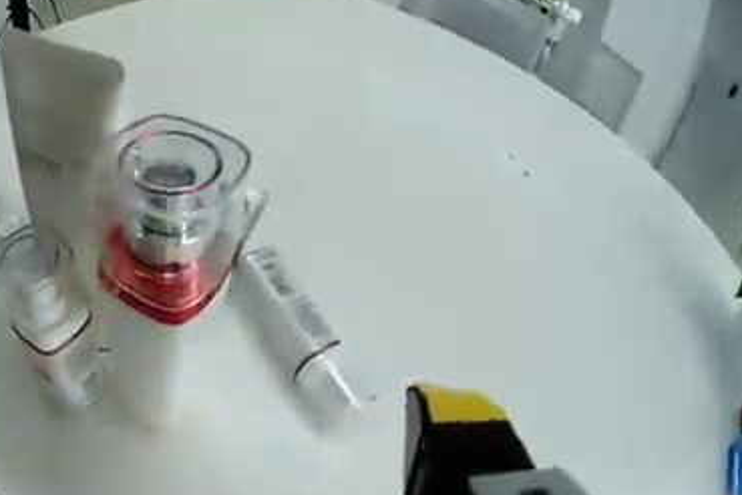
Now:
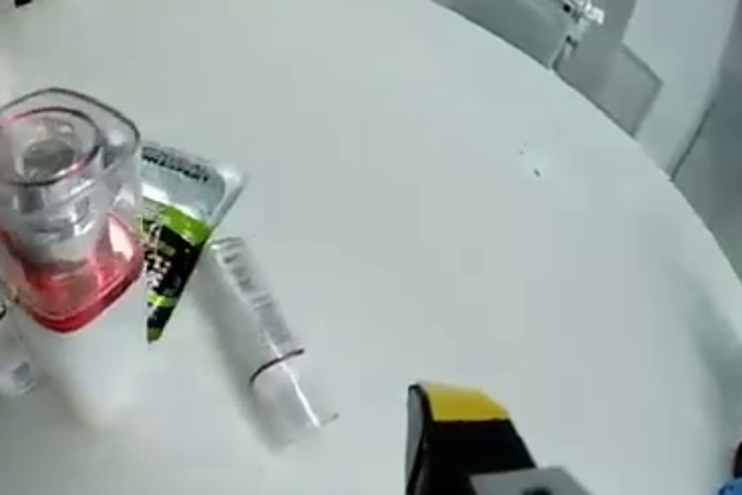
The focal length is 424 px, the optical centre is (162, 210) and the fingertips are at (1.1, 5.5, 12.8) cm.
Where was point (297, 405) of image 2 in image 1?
[337, 390]
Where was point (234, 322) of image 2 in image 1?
[275, 322]
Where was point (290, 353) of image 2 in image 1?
[327, 345]
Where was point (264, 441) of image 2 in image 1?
[309, 425]
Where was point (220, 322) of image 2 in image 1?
[261, 323]
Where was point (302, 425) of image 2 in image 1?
[343, 407]
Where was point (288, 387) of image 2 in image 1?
[327, 375]
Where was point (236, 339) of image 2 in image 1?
[278, 336]
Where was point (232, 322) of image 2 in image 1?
[273, 323]
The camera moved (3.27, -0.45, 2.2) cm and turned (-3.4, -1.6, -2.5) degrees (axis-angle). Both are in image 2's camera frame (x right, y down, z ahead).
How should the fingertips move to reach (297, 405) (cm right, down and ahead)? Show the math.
Same point in image 1: (337, 390)
Lens distortion: too large to triangulate
Depth ≈ 18.3 cm
Right of the camera ≈ 6.5 cm
Down from the camera ≈ 9.5 cm
From the fingertips = (right, down, depth) - fingertips = (6.5, 9.5, 18.3) - (1.1, 5.5, 12.8) = (5.4, 4.0, 5.5) cm
Would the fingertips close on that exact spot? no
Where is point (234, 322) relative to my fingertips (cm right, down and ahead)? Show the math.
Same point in image 1: (275, 322)
Lens distortion: too large to triangulate
Depth ≈ 21.6 cm
Right of the camera ≈ 3.8 cm
Down from the camera ≈ 5.9 cm
From the fingertips = (right, down, depth) - fingertips = (3.8, 5.9, 21.6) - (1.1, 5.5, 12.8) = (2.7, 0.4, 8.8) cm
Would the fingertips close on that exact spot? no
